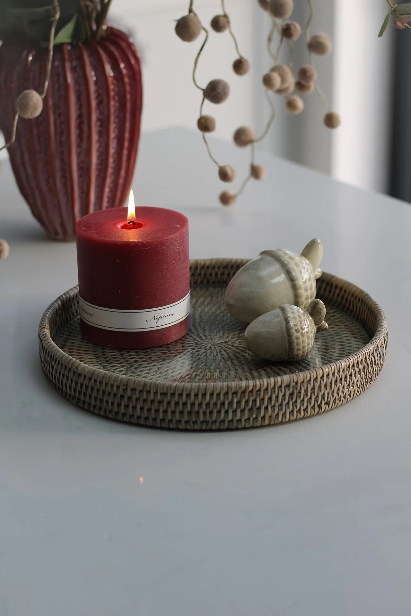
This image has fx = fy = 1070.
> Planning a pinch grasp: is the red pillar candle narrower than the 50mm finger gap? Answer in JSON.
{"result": false}
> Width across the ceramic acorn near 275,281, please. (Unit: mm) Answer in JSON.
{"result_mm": 64}
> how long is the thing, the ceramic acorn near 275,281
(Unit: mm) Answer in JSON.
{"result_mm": 97}
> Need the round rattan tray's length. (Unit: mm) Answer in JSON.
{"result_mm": 289}
